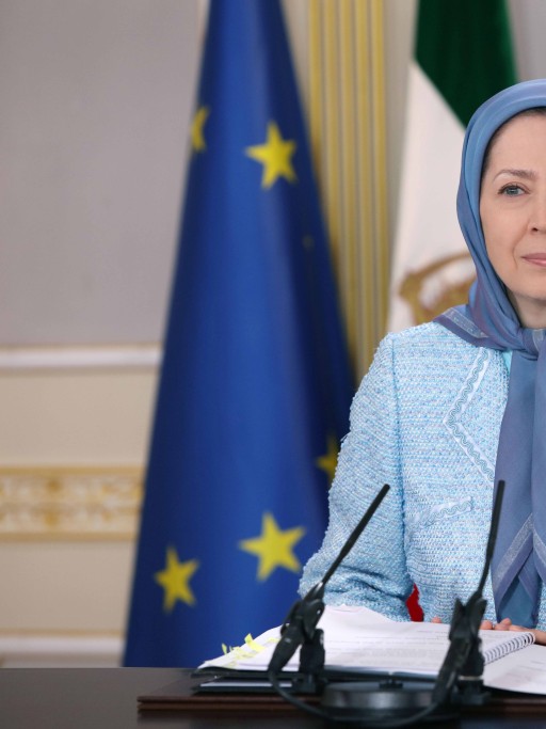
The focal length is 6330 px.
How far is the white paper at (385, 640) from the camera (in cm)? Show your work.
Opposite edges: (243, 640), (532, 642)
Real span parallel to the image plane ≈ 25.3 cm
Span in pixels = √((532 − 243)² + (642 − 640)²) = 289 px
Depth = focal length × real span ÷ span in pixels = 6330 × 25.3 ÷ 289 = 554.1 cm
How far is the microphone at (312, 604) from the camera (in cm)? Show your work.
Opposite edges: (381, 487), (310, 695)
Real span parallel to the image plane ≈ 19.0 cm
Span in pixels = √((381 − 310)² + (695 − 487)²) = 220 px
Depth = focal length × real span ÷ span in pixels = 6330 × 19.0 ÷ 220 = 546.7 cm
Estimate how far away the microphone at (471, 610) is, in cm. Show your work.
Opposite edges: (496, 483), (472, 705)
Real span parallel to the image plane ≈ 19.2 cm
Span in pixels = √((496 − 472)² + (705 − 483)²) = 223 px
Depth = focal length × real span ÷ span in pixels = 6330 × 19.2 ÷ 223 = 545.0 cm
